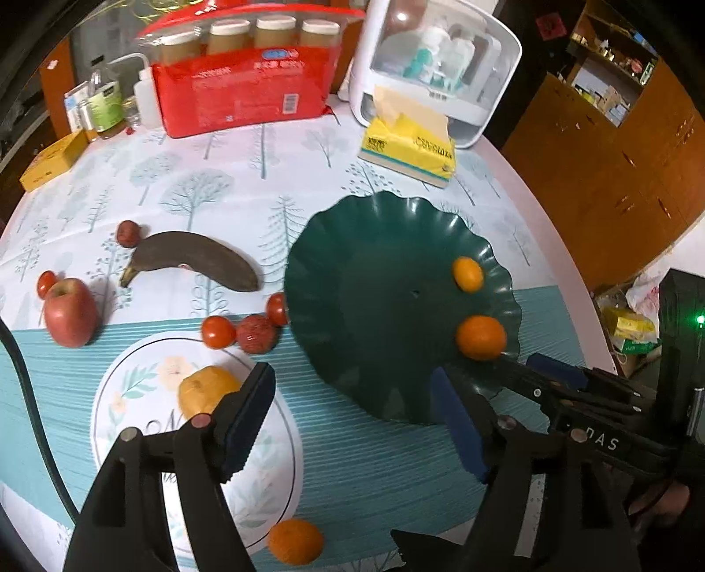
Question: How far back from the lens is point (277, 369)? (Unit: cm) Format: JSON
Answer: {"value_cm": 20.7}

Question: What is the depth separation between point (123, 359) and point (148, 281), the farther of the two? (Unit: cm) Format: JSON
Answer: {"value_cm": 3.8}

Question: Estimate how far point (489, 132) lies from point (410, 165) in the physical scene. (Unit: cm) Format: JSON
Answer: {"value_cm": 197.3}

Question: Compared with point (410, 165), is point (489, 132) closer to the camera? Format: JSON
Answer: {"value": false}

